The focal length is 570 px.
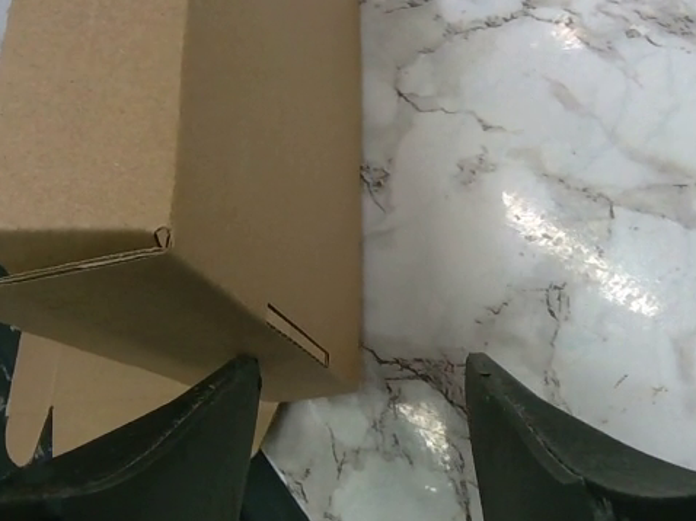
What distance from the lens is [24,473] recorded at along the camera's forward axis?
0.08 metres

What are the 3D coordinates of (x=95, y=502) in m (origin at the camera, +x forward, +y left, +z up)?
(0.066, 0.029, -0.028)

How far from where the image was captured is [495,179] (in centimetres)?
21.5

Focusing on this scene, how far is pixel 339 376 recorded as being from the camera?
0.613 feet

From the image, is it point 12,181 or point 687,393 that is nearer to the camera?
point 12,181

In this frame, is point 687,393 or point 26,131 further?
point 687,393

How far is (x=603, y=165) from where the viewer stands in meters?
0.20

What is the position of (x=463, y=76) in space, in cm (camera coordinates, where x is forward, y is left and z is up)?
(23.4, -4.7, 7.5)

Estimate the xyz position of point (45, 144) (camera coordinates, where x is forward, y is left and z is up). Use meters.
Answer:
(0.112, 0.057, 0.022)

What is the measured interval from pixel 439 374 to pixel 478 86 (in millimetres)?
115

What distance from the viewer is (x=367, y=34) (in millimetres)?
266

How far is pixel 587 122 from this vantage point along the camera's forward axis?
0.667 feet

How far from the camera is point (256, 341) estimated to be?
0.15 metres

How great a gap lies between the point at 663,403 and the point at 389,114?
155 mm

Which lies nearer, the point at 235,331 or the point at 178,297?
the point at 178,297

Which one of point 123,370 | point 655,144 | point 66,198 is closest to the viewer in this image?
point 66,198

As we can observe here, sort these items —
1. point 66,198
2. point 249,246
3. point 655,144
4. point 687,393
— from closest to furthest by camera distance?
point 66,198 → point 249,246 → point 687,393 → point 655,144

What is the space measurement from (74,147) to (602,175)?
164 mm

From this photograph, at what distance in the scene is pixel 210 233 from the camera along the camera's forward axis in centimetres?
11.3

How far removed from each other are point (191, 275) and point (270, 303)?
32 mm

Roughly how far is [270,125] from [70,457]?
0.304 feet

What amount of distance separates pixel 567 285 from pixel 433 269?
5.0 cm

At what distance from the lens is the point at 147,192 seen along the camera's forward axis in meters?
0.10
